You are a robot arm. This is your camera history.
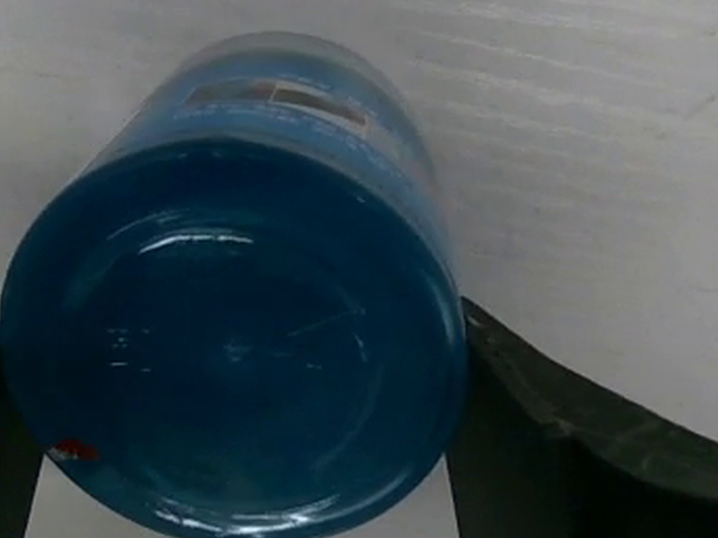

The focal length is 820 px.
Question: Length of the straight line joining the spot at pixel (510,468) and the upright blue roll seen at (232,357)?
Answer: 3.7 centimeters

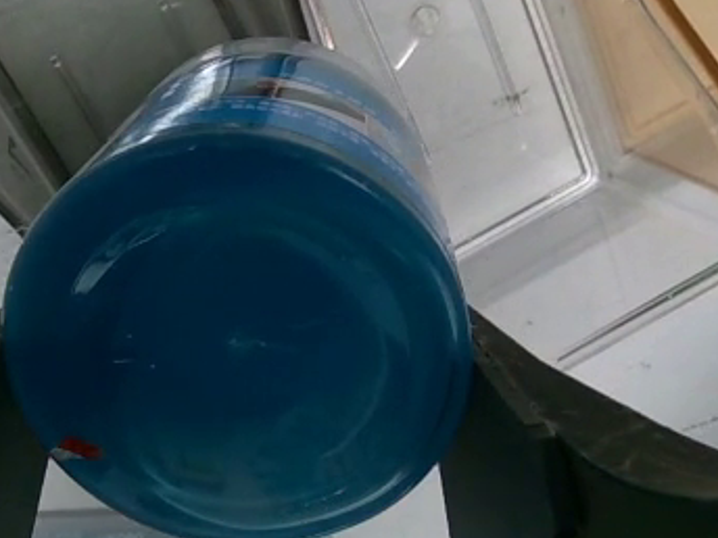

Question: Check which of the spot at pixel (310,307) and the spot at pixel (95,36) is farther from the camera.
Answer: The spot at pixel (95,36)

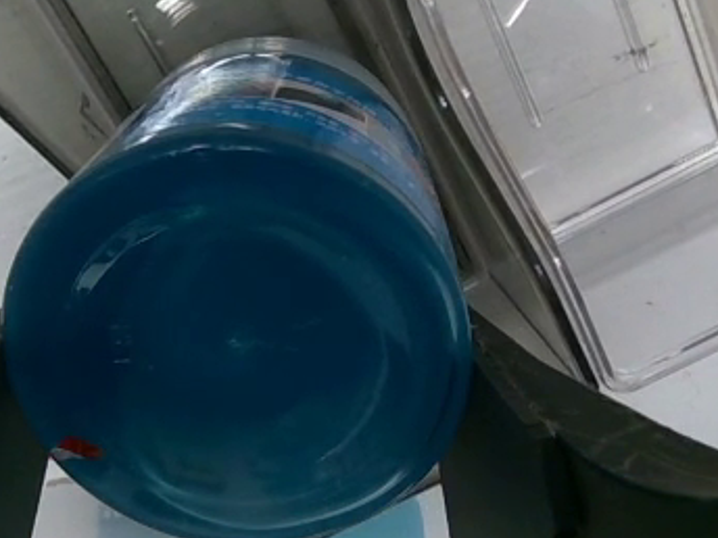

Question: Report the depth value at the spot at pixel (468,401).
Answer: 11.5 centimeters

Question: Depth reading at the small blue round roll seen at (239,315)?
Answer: 10.8 centimeters

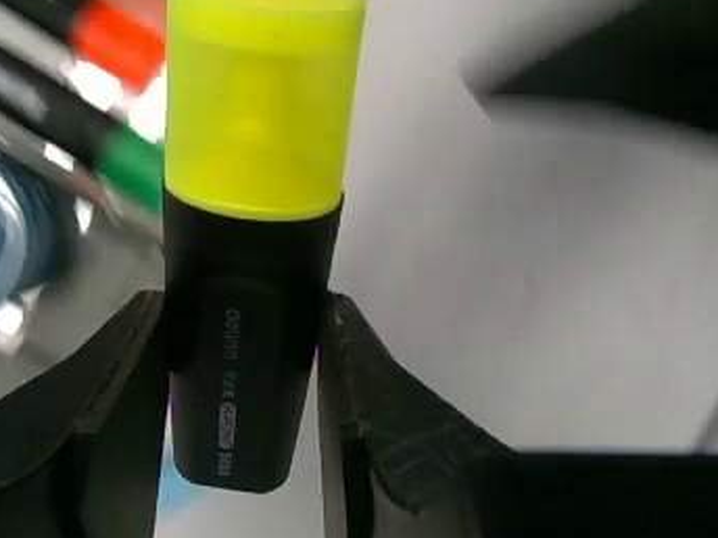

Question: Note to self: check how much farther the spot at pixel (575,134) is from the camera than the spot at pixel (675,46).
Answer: 22.4 centimeters

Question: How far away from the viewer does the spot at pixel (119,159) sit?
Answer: 32.4 centimeters

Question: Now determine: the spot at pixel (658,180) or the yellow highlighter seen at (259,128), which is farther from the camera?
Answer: The spot at pixel (658,180)

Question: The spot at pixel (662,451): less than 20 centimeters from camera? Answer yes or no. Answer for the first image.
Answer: Yes

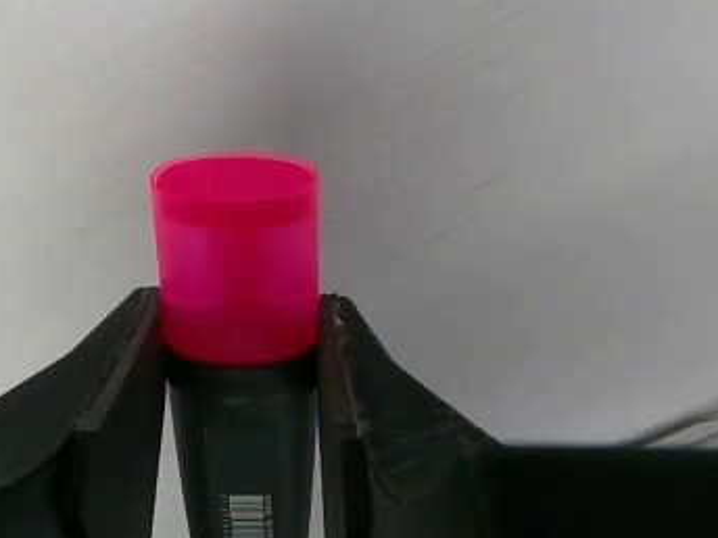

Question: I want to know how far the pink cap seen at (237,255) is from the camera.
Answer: 12.3 centimeters

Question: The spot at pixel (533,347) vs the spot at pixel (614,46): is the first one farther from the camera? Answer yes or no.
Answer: Yes

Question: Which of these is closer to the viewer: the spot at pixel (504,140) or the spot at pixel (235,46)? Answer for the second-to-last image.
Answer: The spot at pixel (235,46)

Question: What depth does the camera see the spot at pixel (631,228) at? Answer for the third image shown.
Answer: 24.7 centimeters

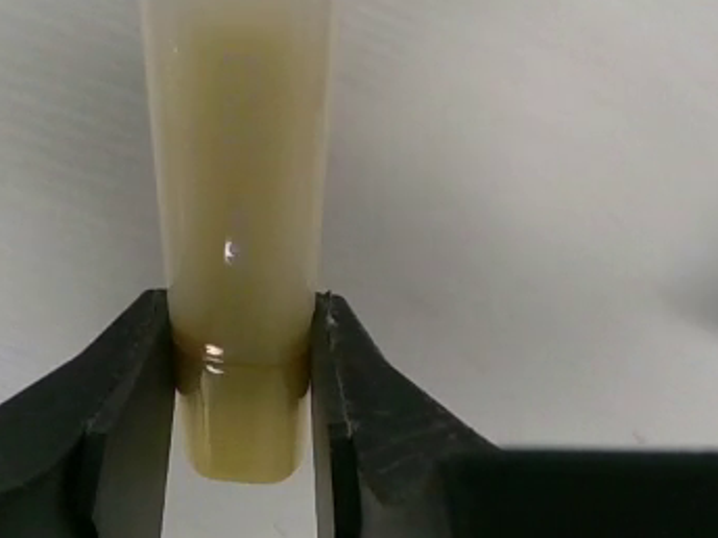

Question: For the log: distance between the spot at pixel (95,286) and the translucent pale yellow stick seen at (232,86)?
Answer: 10.3 centimeters

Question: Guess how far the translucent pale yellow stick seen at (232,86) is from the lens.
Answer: 10.6 centimeters

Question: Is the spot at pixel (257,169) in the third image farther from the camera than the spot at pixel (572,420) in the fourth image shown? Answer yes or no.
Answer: No

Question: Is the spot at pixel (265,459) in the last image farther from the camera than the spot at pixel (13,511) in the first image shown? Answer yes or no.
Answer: Yes

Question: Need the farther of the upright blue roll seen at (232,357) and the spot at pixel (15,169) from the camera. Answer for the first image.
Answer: The spot at pixel (15,169)

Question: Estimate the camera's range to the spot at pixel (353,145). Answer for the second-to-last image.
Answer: 20.5 centimeters

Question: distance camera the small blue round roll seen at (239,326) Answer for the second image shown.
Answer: 10.7 centimeters

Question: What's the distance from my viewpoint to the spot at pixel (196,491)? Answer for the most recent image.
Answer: 24.1 centimeters

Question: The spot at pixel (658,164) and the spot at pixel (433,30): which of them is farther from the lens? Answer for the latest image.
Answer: The spot at pixel (658,164)

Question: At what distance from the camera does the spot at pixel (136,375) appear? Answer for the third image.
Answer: 11.1 centimeters

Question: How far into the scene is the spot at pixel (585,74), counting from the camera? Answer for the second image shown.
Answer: 25.7 centimeters

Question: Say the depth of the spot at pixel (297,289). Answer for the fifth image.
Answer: 13.2 centimeters

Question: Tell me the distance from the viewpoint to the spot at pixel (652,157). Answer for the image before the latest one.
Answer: 21.9 centimeters

